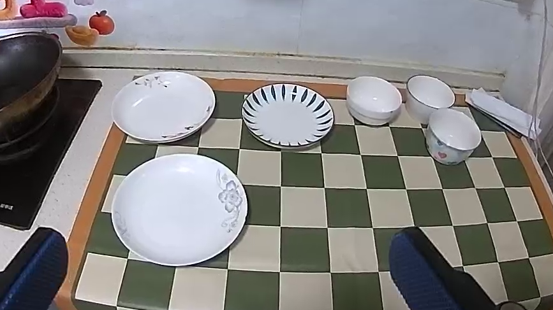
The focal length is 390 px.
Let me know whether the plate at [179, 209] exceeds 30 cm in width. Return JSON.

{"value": false}

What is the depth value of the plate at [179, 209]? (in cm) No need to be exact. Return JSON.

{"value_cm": 60}

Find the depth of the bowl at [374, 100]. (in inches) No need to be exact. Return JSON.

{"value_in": 29}

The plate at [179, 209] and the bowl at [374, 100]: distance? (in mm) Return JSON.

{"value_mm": 432}

